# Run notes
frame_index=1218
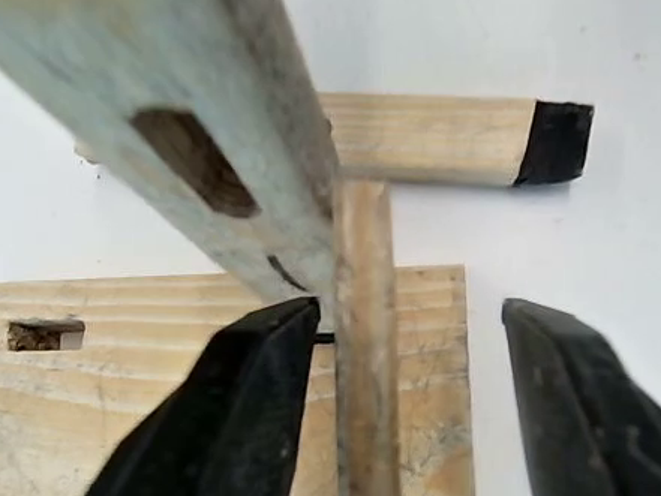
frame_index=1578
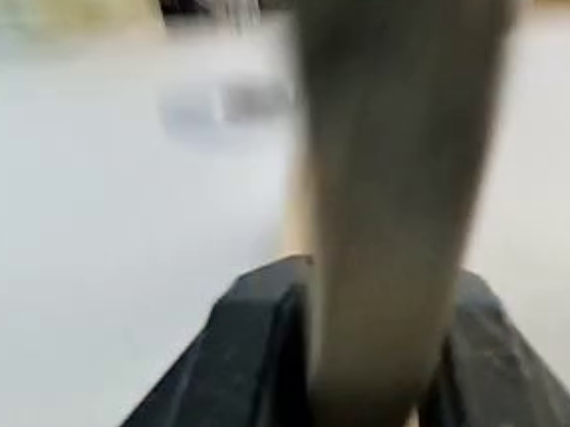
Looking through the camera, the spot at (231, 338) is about 2.7 inches away.
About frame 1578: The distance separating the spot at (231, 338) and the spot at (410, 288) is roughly 0.9 inches.
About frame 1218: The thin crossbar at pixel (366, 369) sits 3.2 inches from the camera.
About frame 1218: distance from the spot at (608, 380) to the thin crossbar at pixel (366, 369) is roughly 1.6 inches
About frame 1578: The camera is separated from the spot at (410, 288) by 2.2 inches.
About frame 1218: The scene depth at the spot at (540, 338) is 2.8 inches.
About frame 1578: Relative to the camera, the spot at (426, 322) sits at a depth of 2.2 inches.
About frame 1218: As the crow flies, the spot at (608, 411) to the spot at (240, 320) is 2.3 inches.
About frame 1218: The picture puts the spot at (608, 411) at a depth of 2.2 inches.
